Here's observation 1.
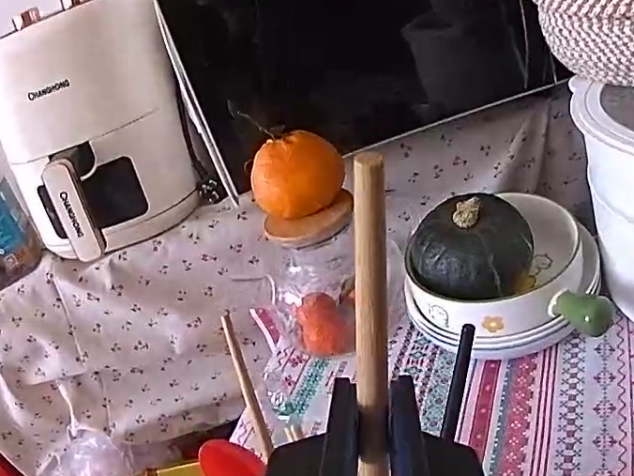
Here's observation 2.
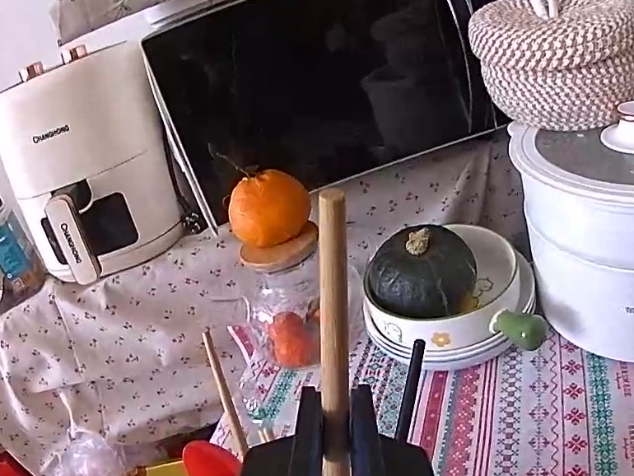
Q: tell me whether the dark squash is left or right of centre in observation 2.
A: right
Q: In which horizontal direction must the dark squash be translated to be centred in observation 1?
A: left
